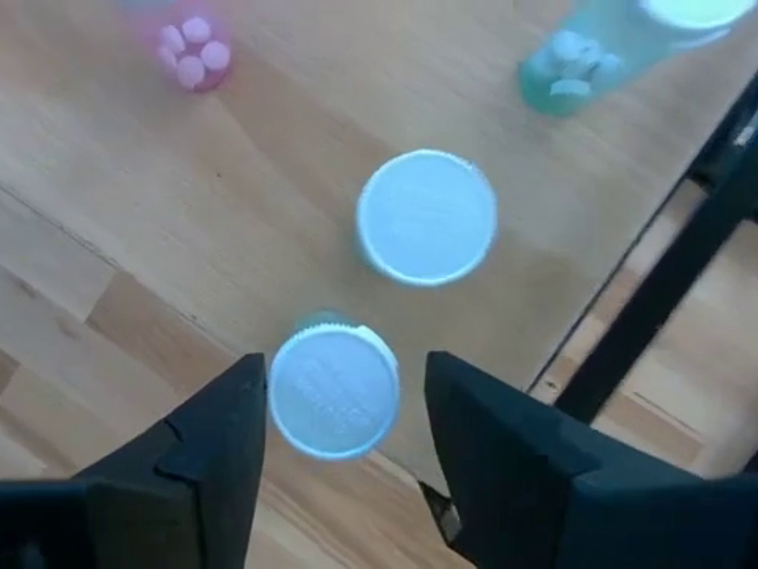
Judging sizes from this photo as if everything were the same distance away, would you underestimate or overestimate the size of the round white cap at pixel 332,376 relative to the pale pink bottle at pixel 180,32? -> overestimate
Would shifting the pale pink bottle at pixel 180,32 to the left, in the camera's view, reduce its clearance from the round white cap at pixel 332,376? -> no
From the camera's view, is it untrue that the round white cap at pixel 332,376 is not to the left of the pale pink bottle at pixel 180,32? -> no
